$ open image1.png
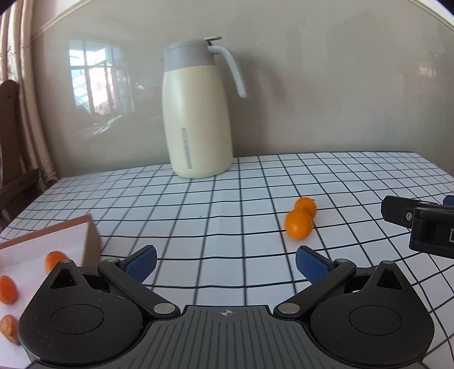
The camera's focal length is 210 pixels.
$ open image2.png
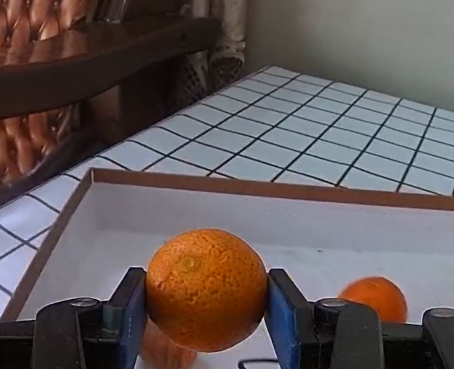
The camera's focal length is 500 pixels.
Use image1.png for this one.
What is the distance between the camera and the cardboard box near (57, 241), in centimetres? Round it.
23 cm
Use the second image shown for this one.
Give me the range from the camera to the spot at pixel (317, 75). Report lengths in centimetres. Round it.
71 cm
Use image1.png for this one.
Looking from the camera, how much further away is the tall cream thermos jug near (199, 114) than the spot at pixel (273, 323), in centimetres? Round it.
31 cm
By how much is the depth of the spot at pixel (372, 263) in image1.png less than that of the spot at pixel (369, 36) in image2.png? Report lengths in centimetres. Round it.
46 cm
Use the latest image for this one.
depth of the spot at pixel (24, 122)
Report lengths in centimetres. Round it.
64 cm
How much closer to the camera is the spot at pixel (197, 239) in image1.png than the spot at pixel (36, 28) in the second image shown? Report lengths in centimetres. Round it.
35 cm
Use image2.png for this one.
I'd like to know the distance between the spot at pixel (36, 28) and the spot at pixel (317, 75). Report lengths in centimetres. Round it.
40 cm
